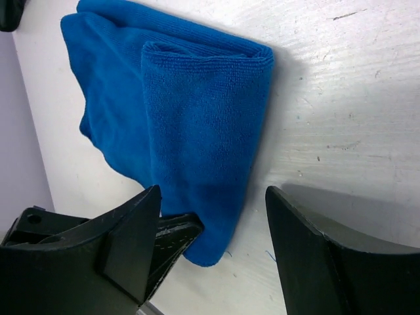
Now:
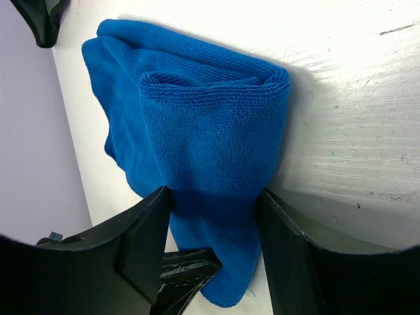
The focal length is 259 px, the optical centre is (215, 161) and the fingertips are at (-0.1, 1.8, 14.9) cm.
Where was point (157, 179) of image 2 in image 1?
[141, 153]
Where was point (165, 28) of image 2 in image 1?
[153, 8]
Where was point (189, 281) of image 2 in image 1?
[174, 244]
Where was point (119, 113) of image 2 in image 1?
[97, 92]
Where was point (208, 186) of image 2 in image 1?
[200, 149]
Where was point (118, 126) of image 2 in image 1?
[96, 105]
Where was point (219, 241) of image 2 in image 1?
[203, 204]
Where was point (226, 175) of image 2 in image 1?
[217, 137]
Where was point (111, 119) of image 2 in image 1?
[88, 98]
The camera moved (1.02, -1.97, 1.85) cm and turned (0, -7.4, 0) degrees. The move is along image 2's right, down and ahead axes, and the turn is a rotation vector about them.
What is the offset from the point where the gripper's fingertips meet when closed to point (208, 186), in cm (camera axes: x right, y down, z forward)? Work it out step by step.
Same point in image 1: (200, 149)
Lens distortion: small
Without the rotation = (200, 149) rotated by (0, 7.4, 0) degrees = (233, 149)
Shift in y = 149 - 186 = -37 px
Pixels from centre = 149 - 161 = -12 px
Depth = (focal length × move down - pixels from centre × move ahead) / shift = (259 × (-1.97) - (-12) × 1.85) / (-37) = (-510.23 - (-22.2)) / (-37) = -488.03 / (-37) = 13.2 cm
Right of the camera = (x - centre x) × depth / focal length = (208 - 215) × 13.2 / 259 = -0.4 cm
Down from the camera = (y - centre y) × depth / focal length = (186 - 161) × 13.2 / 259 = 1.3 cm
Offset = (right, down, depth) - fingertips = (-0.4, 1.3, 13.2) - (-0.1, 1.8, 14.9) = (-0.3, -0.5, -1.7) cm
Between the fingers? maybe
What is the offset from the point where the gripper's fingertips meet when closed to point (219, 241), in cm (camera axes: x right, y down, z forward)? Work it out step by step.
Same point in image 1: (203, 204)
Lens distortion: small
Without the rotation = (203, 204) rotated by (0, 7.4, 0) degrees = (237, 204)
Shift in y = 204 - 241 = -37 px
Pixels from centre = 204 - 161 = 43 px
Depth = (focal length × move down - pixels from centre × move ahead) / shift = (259 × (-1.97) - 43 × 1.85) / (-37) = (-510.23 - 79.55) / (-37) = -589.78 / (-37) = 15.9 cm
Right of the camera = (x - centre x) × depth / focal length = (219 - 215) × 15.9 / 259 = 0.2 cm
Down from the camera = (y - centre y) × depth / focal length = (241 - 161) × 15.9 / 259 = 4.9 cm
Offset = (right, down, depth) - fingertips = (0.2, 4.9, 15.9) - (-0.1, 1.8, 14.9) = (0.3, 3.1, 1.0) cm
Between the fingers? no
